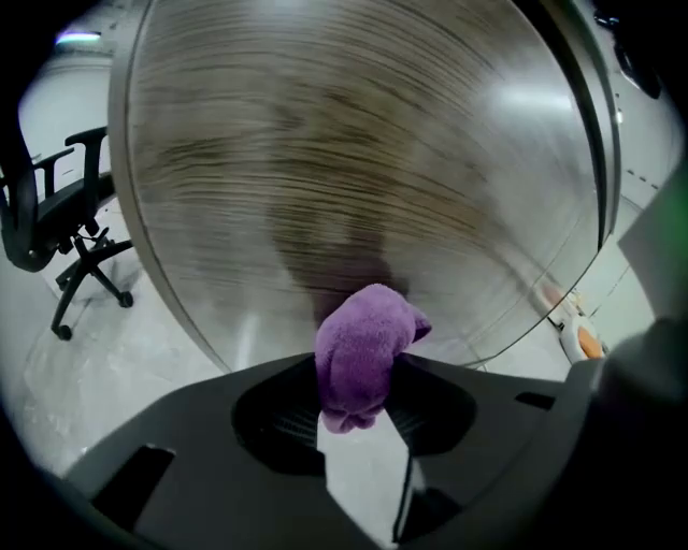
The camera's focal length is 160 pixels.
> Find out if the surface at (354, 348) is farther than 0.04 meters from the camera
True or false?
True.
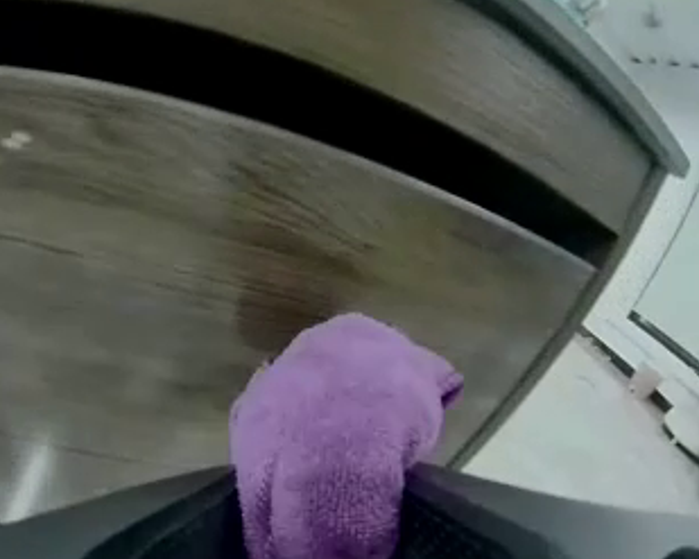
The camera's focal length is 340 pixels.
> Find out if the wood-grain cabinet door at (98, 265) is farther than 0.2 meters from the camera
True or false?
False.
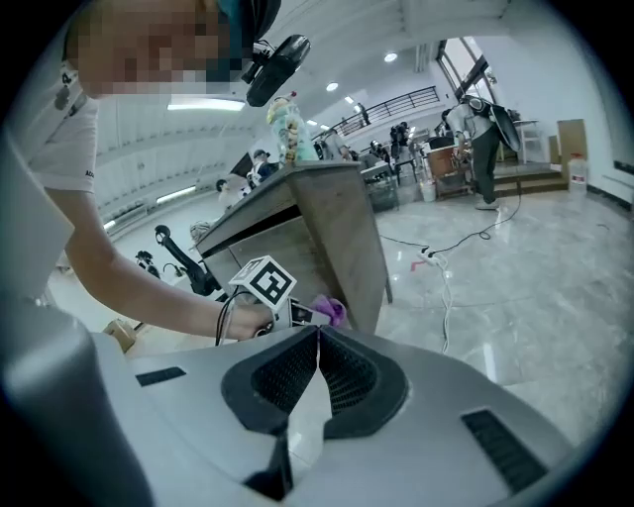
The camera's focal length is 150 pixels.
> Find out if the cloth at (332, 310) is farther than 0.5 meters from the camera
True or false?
False.
